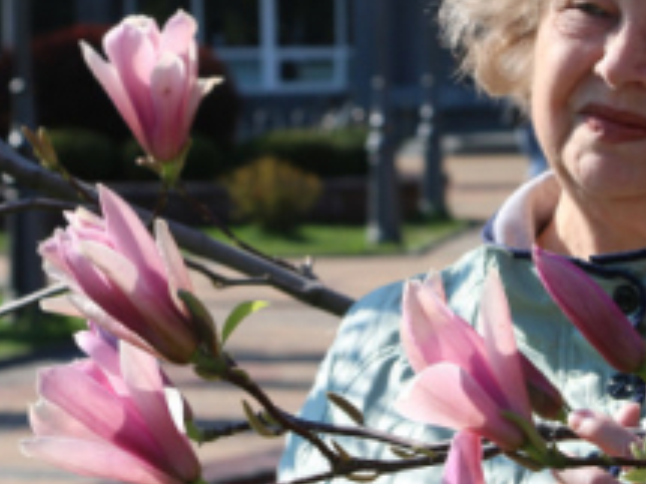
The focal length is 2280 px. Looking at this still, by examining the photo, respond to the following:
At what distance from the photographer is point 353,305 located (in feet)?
8.78

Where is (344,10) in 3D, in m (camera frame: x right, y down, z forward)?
(0.35, -3.78, 37.43)

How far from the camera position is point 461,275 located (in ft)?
8.28

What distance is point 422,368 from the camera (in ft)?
4.76

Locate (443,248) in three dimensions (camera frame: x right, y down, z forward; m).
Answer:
(1.01, 0.05, 19.15)

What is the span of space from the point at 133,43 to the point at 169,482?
73 centimetres

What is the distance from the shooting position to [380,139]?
65.3 feet

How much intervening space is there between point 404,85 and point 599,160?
1323 inches

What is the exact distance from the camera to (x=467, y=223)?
71.9 feet

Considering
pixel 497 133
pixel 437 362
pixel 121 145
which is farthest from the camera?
pixel 497 133

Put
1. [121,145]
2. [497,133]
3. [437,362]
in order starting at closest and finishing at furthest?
[437,362] → [121,145] → [497,133]

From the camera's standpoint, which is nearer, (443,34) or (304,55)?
(443,34)

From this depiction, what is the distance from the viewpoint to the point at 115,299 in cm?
153

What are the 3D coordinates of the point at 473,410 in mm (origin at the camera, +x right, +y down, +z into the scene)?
(94, 105, 1426)

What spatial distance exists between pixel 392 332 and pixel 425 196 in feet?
66.4

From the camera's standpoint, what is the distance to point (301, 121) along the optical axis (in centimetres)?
3598

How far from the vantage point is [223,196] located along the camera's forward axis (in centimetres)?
2202

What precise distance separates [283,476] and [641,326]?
1.40ft

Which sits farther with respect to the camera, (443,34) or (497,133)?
(497,133)

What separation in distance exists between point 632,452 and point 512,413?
12 cm

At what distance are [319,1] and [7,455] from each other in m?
28.1

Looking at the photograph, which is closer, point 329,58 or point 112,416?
point 112,416

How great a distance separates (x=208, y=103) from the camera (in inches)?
973
